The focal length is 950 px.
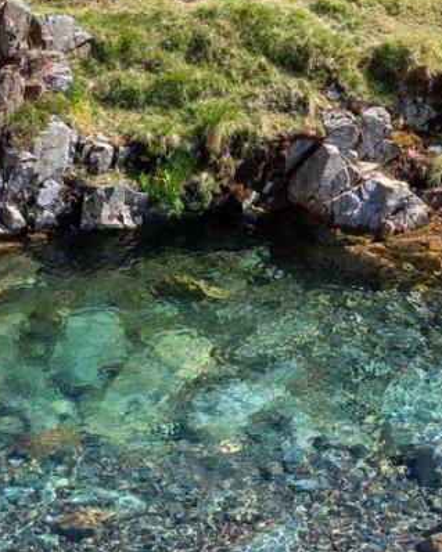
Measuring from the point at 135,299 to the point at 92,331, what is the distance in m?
1.33

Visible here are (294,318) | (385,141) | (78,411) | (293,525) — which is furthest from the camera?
(385,141)

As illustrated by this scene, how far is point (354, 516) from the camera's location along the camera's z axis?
10936 mm

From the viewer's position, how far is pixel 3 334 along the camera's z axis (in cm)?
1482

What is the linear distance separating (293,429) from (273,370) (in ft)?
5.31

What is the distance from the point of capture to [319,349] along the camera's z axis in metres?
14.7

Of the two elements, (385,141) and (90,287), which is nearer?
(90,287)

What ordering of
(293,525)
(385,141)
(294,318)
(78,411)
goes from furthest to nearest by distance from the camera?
(385,141)
(294,318)
(78,411)
(293,525)

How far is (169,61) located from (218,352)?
8.33 meters

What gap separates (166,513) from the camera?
35.5 ft

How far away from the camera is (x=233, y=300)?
16.2 m

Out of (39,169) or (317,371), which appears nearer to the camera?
(317,371)

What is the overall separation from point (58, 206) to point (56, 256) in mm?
1217

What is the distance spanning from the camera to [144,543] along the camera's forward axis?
33.9 ft

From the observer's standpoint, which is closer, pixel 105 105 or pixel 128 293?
pixel 128 293

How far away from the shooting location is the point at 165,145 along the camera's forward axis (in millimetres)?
18839

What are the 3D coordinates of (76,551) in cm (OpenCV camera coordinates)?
(-158, 304, 1013)

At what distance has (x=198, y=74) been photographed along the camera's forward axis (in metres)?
20.2

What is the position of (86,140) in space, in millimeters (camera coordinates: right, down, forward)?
(-2651, -2648, 18666)

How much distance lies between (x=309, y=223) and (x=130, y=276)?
153 inches

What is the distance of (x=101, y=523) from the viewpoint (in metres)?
10.6

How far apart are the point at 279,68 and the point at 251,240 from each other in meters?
4.44

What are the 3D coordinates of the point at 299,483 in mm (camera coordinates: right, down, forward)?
(955, 2533, 11503)
